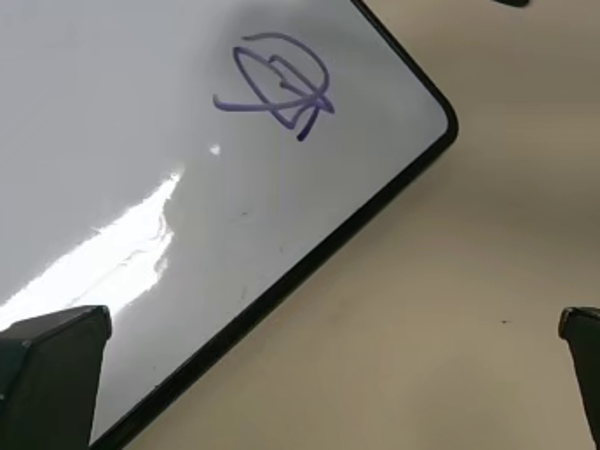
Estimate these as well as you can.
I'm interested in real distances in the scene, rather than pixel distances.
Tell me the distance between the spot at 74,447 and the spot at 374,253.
Around 16.0 centimetres, point to point.
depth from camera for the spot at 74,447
The camera is 8.4 centimetres from the spot at 74,447.
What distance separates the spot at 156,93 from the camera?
I'd say 20.6 centimetres.
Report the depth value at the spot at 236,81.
Its depth is about 22.5 centimetres.
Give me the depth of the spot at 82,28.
Close to 20.2 centimetres.
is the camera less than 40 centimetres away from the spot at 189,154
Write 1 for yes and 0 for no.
1
